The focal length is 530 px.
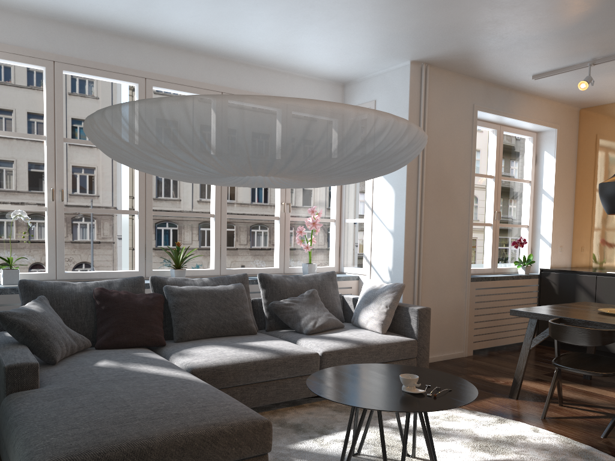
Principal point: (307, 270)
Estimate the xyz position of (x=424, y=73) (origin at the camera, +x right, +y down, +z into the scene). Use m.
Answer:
(1.06, -1.78, 4.81)

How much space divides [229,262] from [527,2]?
5090cm

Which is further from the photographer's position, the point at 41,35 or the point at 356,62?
the point at 356,62

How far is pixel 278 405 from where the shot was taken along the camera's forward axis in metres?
3.74

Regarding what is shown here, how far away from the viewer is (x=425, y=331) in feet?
14.0

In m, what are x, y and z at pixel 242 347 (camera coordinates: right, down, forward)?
(-0.44, 0.52, 3.62)

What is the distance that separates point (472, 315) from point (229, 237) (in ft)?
161

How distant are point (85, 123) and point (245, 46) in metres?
2.83

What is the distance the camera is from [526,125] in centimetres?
593

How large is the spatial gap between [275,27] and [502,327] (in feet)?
12.5

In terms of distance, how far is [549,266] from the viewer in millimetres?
6219

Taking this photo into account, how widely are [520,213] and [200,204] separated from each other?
102 ft

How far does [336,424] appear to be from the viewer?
339 cm

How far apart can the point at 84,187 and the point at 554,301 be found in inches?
2169

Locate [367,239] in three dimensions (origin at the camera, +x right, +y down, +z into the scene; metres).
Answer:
(0.60, -0.30, 5.27)

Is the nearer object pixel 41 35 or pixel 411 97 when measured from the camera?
pixel 41 35

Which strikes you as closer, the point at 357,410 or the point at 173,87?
the point at 357,410

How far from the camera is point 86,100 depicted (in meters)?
53.5

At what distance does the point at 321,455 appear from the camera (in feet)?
9.50

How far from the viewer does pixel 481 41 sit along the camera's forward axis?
4243mm

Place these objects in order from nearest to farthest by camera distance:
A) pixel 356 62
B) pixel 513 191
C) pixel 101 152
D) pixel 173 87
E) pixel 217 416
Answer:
1. pixel 217 416
2. pixel 173 87
3. pixel 356 62
4. pixel 513 191
5. pixel 101 152

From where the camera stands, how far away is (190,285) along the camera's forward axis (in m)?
4.07

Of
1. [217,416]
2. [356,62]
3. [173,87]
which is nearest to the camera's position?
[217,416]
